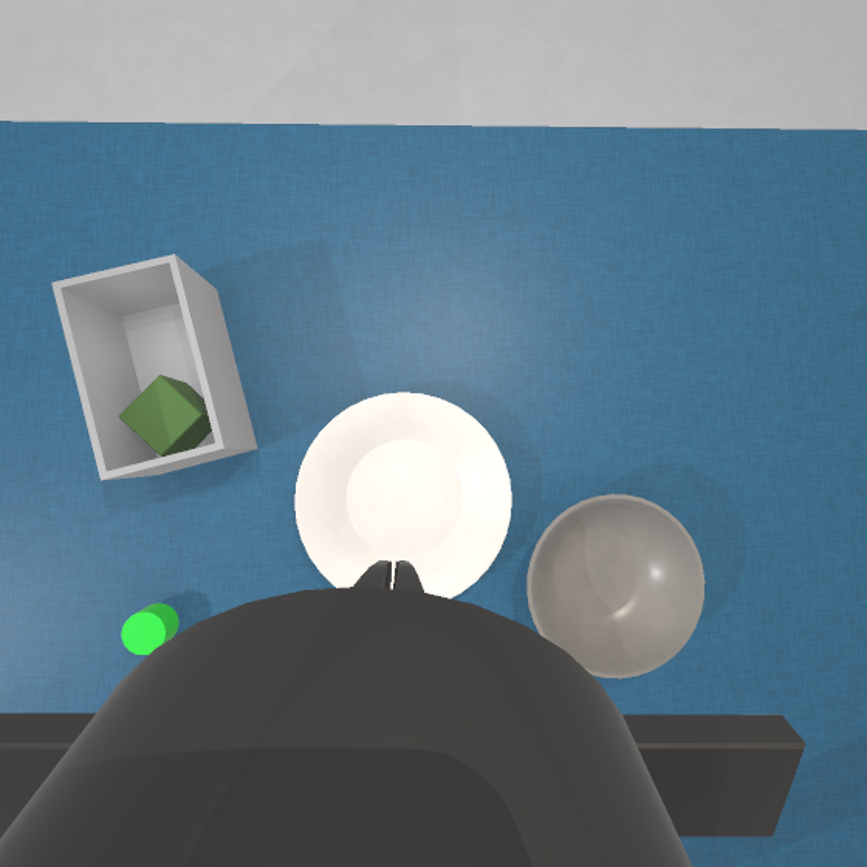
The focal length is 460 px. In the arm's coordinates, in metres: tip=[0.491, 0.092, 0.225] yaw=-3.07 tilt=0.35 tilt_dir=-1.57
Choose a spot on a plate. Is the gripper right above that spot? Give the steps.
Plate: pixel (404, 493)
Spot straight below the gripper: (403, 492)
Offset right in the image ≈ 0.002 m
Offset up in the image ≈ 0.000 m
Image right, in the arm's axes = (cos(yaw), sin(yaw)) = (cos(-3.07), sin(-3.07)) = (-0.997, -0.072)
Image up, in the arm's axes = (-sin(yaw), cos(yaw)) = (0.072, -0.997)
Move = offset right * image right + offset up * image up = 0.002 * (-0.997, -0.072) + 0.000 * (0.072, -0.997) = (-0.002, 0.000) m
New position = tip + move = (0.491, 0.092) + (-0.002, 0.000) = (0.489, 0.092) m
Length of the move = sqrt((-0.002)^2 + 0.000^2) = 0.002 m
Lined up (within 0.02 m)? 0.002 < 0.02, so yes
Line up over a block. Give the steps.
Block: pixel (169, 417)
Spot straight below the gripper: (403, 492)
Offset right in the image ≈ -0.164 m
Offset up in the image ≈ 0.054 m
Image right, in the arm's axes = (cos(yaw), sin(yaw)) = (cos(-3.07), sin(-3.07)) = (-0.997, -0.072)
Image up, in the arm's axes = (-sin(yaw), cos(yaw)) = (0.072, -0.997)
Move = offset right * image right + offset up * image up = -0.164 * (-0.997, -0.072) + 0.054 * (0.072, -0.997) = (0.167, -0.042) m
New position = tip + move = (0.491, 0.092) + (0.167, -0.042) = (0.658, 0.050) m
Length of the move = sqrt(0.167^2 + (-0.042)^2) = 0.172 m
Already lined up (within 0.02 m)? 0.172 >= 0.02, so no
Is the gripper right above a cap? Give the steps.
Cap: pixel (149, 629)
Spot straight below the gripper: (403, 492)
Offset right in the image ≈ -0.184 m
Offset up in the image ≈ -0.101 m
Image right, in the arm's axes = (cos(yaw), sin(yaw)) = (cos(-3.07), sin(-3.07)) = (-0.997, -0.072)
Image up, in the arm's axes = (-sin(yaw), cos(yaw)) = (0.072, -0.997)
Move = offset right * image right + offset up * image up = -0.184 * (-0.997, -0.072) + (-0.101) * (0.072, -0.997) = (0.176, 0.114) m
New position = tip + move = (0.491, 0.092) + (0.176, 0.114) = (0.667, 0.206) m
Length of the move = sqrt(0.176^2 + 0.114^2) = 0.210 m
Lined up (within 0.02 m)? 0.210 >= 0.02, so no
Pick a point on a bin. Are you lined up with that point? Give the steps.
Bin: pixel (143, 344)
Spot straight below the gripper: (403, 492)
Offset right in the image ≈ -0.206 m
Offset up in the image ≈ 0.113 m
Image right, in the arm's axes = (cos(yaw), sin(yaw)) = (cos(-3.07), sin(-3.07)) = (-0.997, -0.072)
Image up, in the arm's axes = (-sin(yaw), cos(yaw)) = (0.072, -0.997)
Move = offset right * image right + offset up * image up = -0.206 * (-0.997, -0.072) + 0.113 * (0.072, -0.997) = (0.214, -0.098) m
New position = tip + move = (0.491, 0.092) + (0.214, -0.098) = (0.705, -0.006) m
Length of the move = sqrt(0.214^2 + (-0.098)^2) = 0.235 m
Lined up (within 0.02 m)? 0.235 >= 0.02, so no
